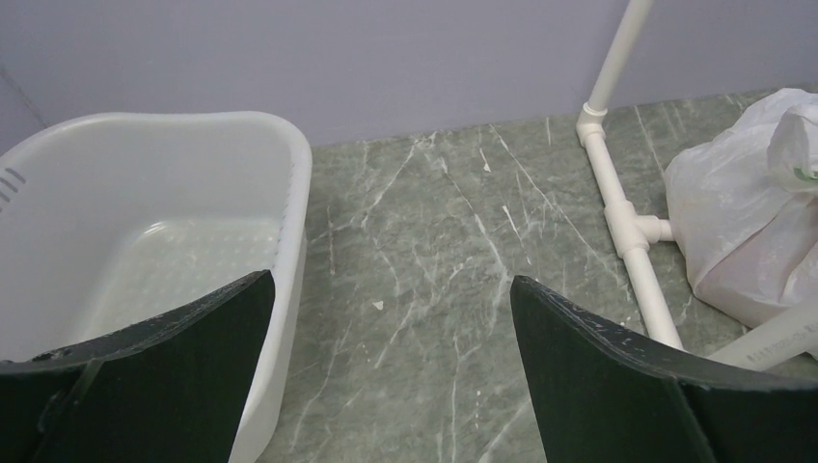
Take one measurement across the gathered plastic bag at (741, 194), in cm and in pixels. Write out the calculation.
Physical size ~ 21.4 cm
Edges: (741, 117), (741, 321)
Apparent size = 321 - 117 = 204 px
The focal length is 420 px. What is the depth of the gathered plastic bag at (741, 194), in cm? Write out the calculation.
Depth = focal length * physical size / apparent size = 420 * 21.4 / 204 = 44.1 cm
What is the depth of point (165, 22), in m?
0.44
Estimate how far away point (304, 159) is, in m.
0.37
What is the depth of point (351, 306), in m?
0.45
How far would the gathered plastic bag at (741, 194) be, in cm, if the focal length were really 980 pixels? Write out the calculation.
Depth = focal length * physical size / apparent size = 980 * 21.4 / 204 = 102.8 cm
